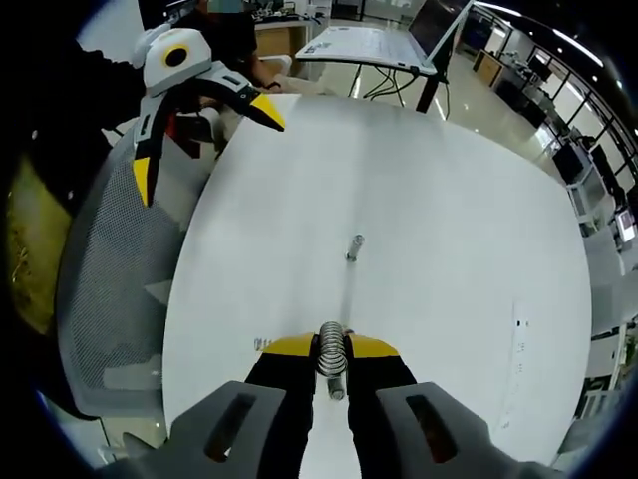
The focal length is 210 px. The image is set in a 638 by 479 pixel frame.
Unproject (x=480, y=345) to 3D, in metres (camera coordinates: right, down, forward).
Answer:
(0.236, 0.157, 0.231)

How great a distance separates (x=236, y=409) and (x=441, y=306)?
0.929ft

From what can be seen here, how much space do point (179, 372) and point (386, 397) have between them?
0.306m

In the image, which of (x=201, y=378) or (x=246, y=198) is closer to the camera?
(x=201, y=378)

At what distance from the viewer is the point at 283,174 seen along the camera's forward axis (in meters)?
0.322

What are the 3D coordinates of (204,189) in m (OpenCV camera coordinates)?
(-0.210, -0.093, 0.310)

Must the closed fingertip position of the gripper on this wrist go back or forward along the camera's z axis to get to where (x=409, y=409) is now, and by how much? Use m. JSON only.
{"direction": "back", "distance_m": 0.081}

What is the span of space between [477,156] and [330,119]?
35.2cm

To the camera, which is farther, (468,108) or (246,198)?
(468,108)

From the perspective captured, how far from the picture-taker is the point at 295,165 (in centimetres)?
33.0

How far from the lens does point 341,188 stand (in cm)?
31.6

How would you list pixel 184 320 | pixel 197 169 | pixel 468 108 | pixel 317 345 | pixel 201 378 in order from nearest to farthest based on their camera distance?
1. pixel 317 345
2. pixel 201 378
3. pixel 184 320
4. pixel 197 169
5. pixel 468 108

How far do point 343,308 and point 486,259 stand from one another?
0.258 m

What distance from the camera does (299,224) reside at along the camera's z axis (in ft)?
0.954

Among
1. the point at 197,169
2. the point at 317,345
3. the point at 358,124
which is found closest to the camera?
the point at 317,345

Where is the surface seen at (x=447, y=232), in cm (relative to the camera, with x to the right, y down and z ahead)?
(19.0, -1.8, 29.7)

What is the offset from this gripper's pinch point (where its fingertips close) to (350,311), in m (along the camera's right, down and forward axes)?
(0.025, 0.023, 0.125)

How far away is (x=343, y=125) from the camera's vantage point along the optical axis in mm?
374

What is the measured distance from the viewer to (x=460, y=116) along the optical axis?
5.740ft

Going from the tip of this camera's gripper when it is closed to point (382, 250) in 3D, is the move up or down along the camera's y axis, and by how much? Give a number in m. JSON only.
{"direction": "up", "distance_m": 0.051}

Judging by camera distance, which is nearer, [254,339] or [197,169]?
[254,339]

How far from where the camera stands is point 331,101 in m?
0.409

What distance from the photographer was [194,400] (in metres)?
0.189

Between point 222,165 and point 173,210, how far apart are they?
120 millimetres

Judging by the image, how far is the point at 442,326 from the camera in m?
0.244

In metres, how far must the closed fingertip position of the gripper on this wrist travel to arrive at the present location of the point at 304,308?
0.130
